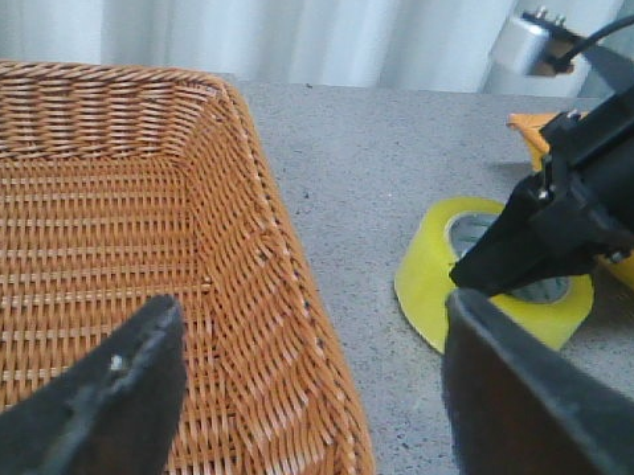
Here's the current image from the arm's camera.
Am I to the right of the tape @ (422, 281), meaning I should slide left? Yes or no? no
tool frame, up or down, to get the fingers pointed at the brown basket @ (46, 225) down
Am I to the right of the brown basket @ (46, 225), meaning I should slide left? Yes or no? yes
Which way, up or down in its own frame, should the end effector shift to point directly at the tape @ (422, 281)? down
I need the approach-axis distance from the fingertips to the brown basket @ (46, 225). ~10.1 in
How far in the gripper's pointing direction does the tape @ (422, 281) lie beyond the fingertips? ~9.6 in
